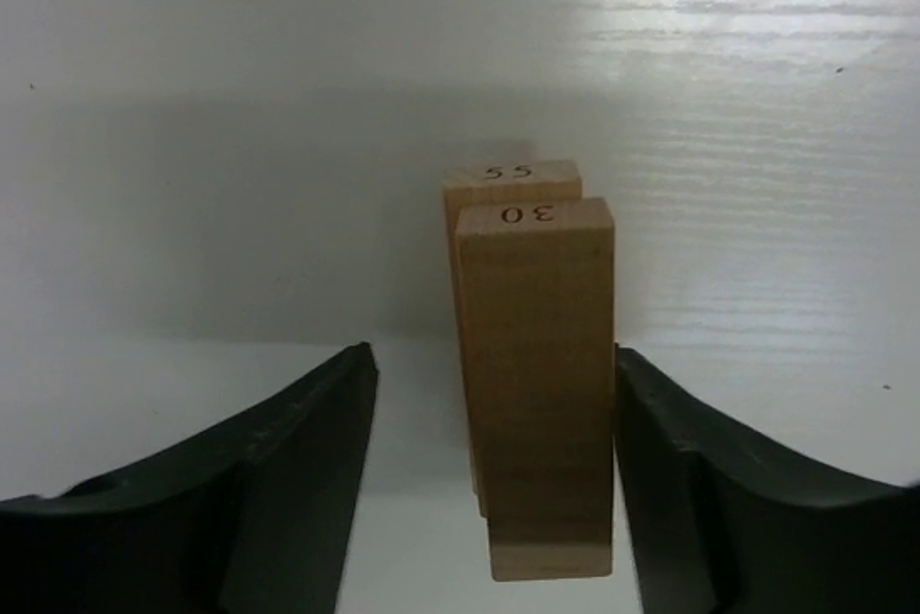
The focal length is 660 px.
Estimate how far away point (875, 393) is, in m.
0.16
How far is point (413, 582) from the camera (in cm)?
18.9
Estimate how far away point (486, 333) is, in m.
0.11
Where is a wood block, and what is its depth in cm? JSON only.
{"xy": [534, 260], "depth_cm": 10.1}
